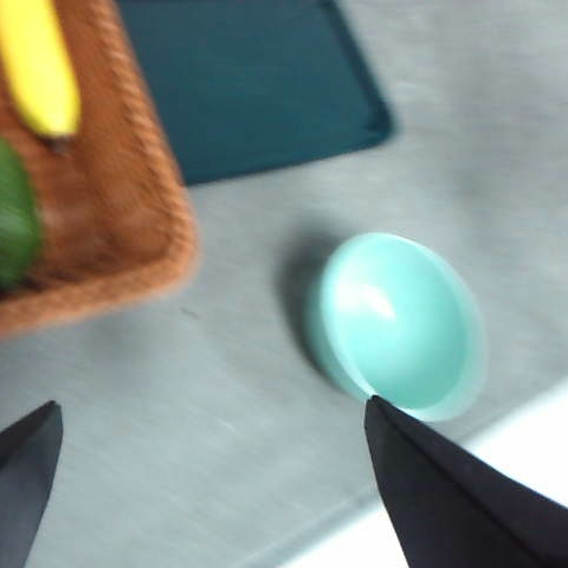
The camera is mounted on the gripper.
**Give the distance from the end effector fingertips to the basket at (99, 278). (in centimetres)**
17.8 cm, roughly.

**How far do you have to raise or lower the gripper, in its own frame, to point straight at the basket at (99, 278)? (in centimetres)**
The gripper's vertical error to the basket at (99, 278), expressed in its own frame, is 2.6 cm down.

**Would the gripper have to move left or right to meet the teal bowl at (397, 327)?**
I'd say right.

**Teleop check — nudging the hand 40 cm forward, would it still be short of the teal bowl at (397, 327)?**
no

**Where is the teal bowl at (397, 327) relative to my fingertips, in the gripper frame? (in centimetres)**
Move 13.6 cm right, 10.2 cm down and 26.6 cm forward.

